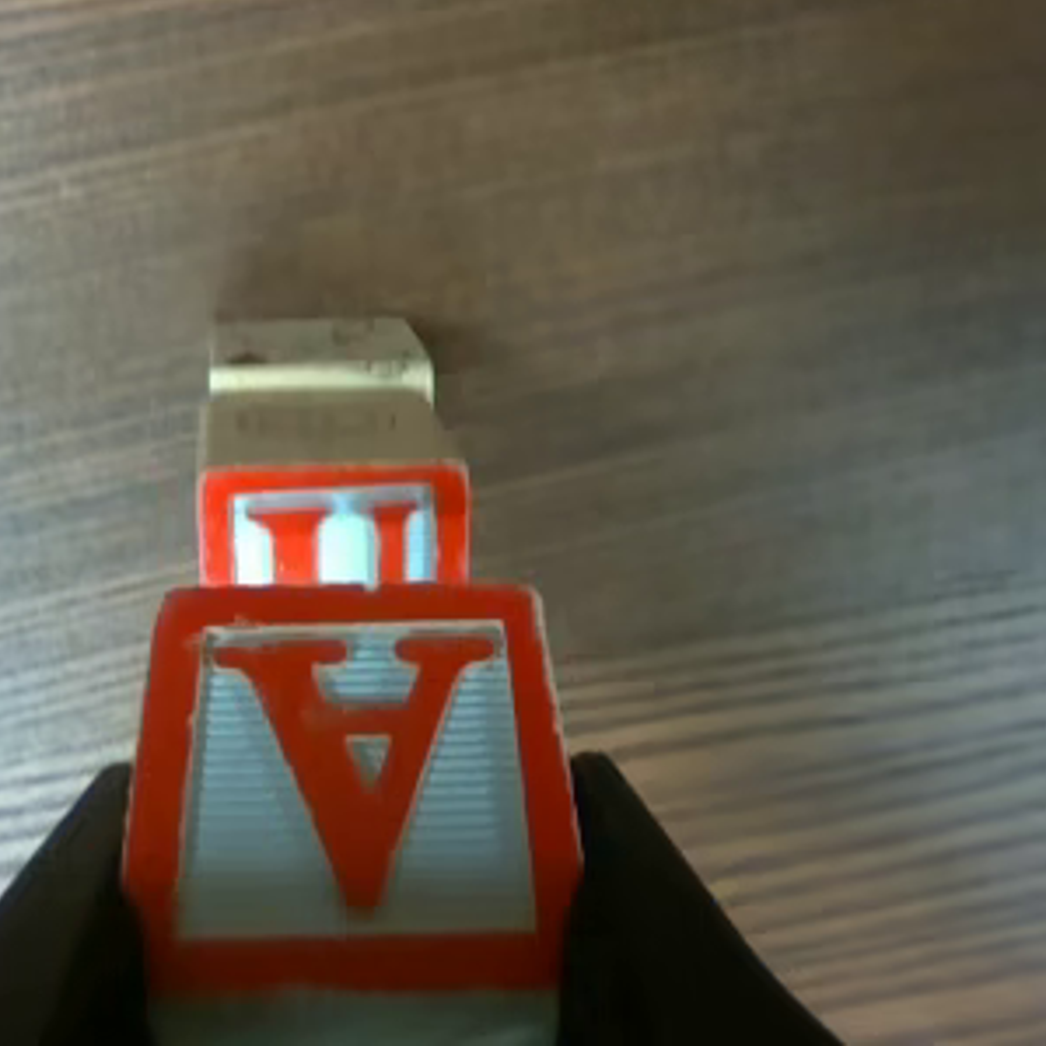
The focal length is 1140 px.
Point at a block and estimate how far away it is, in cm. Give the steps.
Location: (355, 858)
Edge pixels: (133, 793), (566, 786)
Apparent size = sqrt((566 - 133)**2 + (793 - 786)**2) = 433 px
True size ~ 3.0 cm
Depth = focal length * true size / apparent size = 1140 * 3.0 / 433 = 7.9 cm
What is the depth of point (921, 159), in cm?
18.4
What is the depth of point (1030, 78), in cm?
18.2
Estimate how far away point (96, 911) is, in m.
0.07
